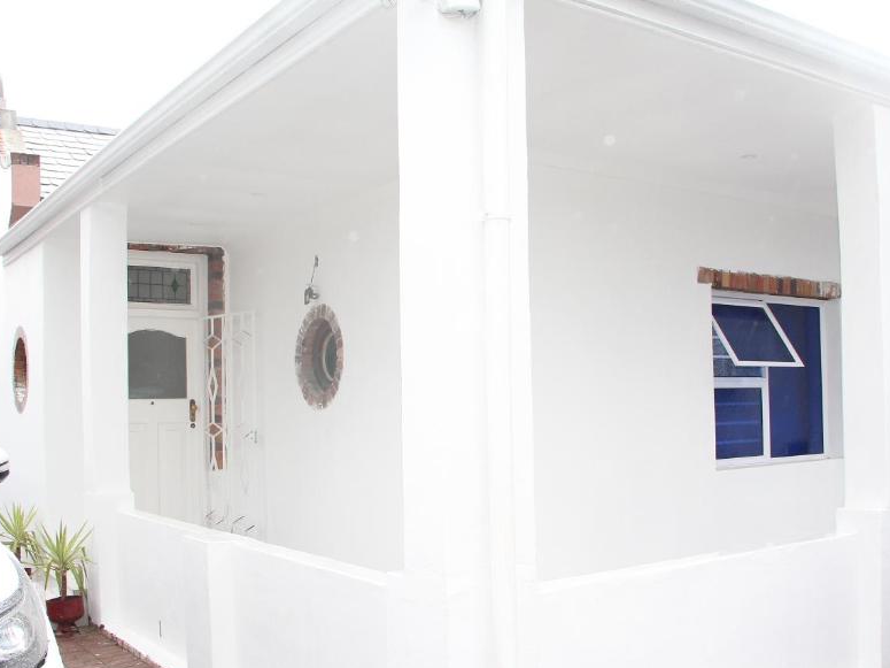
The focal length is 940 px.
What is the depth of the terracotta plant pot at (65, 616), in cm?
646.1
